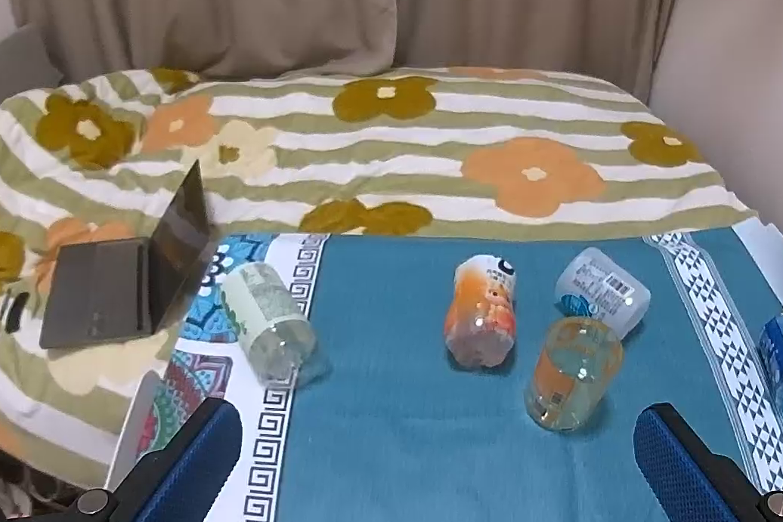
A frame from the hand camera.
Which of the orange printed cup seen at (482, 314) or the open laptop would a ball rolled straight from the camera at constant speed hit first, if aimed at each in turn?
the orange printed cup
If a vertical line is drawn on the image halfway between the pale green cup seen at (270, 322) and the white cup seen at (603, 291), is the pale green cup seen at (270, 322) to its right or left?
left
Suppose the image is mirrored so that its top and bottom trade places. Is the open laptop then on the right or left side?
left
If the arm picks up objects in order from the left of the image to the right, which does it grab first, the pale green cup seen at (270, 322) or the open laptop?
the open laptop
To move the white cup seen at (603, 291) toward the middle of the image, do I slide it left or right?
left
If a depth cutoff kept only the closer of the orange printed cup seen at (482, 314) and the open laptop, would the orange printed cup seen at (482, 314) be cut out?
no
